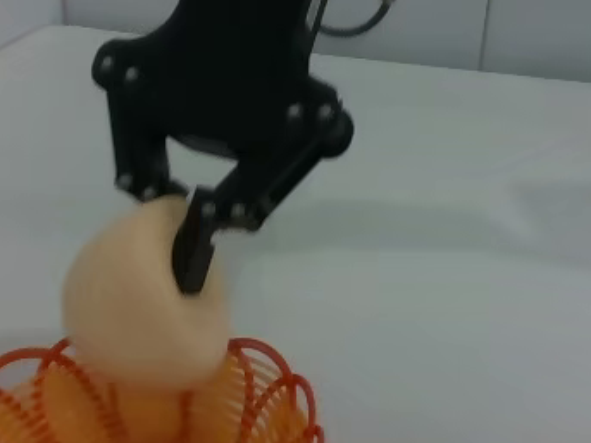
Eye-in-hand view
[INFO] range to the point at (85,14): 96.3 cm
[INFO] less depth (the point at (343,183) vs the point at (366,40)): The point at (343,183)
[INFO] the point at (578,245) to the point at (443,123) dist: 19.9 cm
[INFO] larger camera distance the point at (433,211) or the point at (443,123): The point at (443,123)
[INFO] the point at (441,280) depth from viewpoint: 56.8 cm
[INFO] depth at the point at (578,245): 61.8 cm
